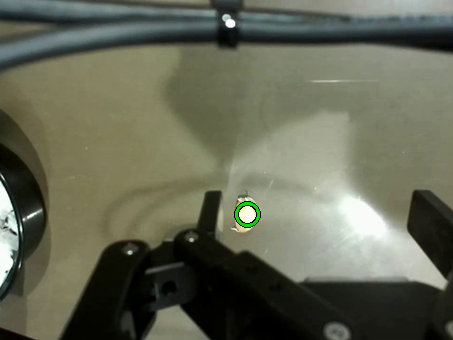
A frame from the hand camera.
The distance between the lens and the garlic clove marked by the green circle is 0.291 meters.
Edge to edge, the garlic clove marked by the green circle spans 0.022 meters.
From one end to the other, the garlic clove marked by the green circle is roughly 0.032 meters.
